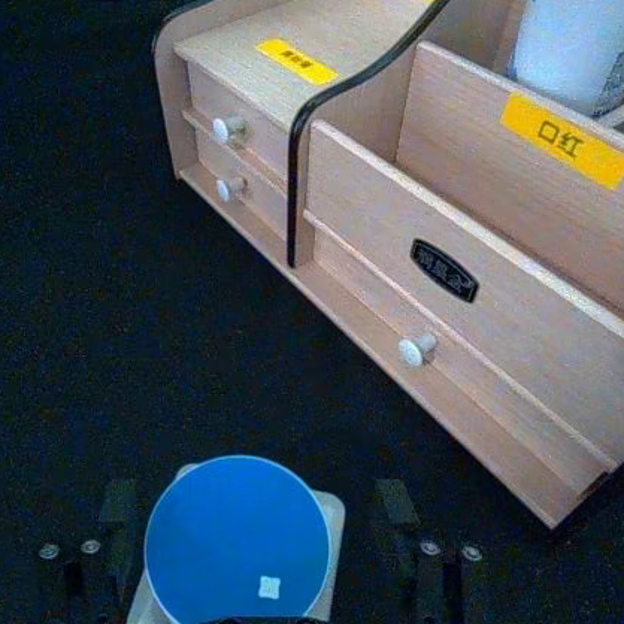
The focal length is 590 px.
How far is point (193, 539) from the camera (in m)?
0.170
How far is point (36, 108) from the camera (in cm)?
42.7
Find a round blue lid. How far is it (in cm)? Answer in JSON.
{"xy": [236, 536], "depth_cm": 16.9}
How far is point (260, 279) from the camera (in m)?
0.306
